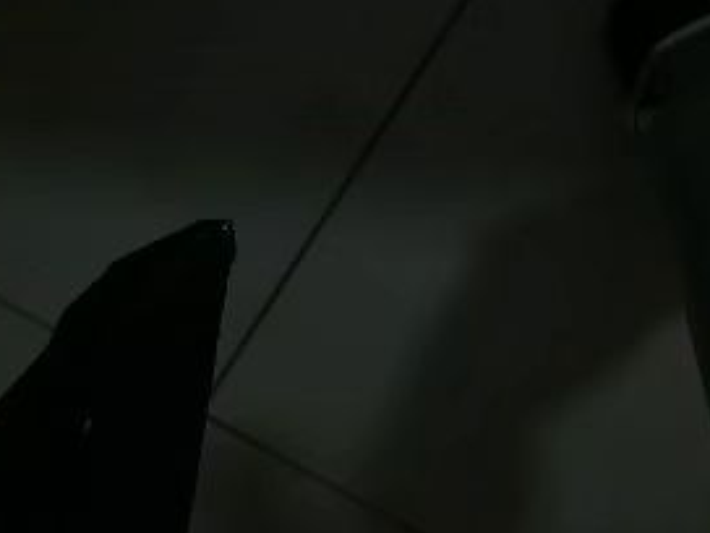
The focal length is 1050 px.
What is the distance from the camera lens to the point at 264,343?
671 mm

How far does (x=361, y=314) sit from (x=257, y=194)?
0.098 m

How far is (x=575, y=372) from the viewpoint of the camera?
0.656 m

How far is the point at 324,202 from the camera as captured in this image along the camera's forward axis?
2.075 feet

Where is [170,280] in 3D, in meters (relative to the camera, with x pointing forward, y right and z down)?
(0.099, -0.016, 0.001)

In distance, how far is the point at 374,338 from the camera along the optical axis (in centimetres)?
66.1

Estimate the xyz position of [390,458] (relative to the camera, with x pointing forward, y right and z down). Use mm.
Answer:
(694, 25, 122)

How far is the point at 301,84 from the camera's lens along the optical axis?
608mm

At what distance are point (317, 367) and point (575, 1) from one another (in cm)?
27.5

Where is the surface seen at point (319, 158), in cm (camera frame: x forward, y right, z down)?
(62.3, -2.0, -6.4)

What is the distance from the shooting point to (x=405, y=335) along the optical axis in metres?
0.658

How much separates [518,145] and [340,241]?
0.400ft

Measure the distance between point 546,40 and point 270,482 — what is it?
0.333 m

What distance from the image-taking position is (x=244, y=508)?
0.714m

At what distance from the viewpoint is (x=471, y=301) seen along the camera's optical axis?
645 millimetres

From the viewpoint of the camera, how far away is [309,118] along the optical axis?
0.614 metres
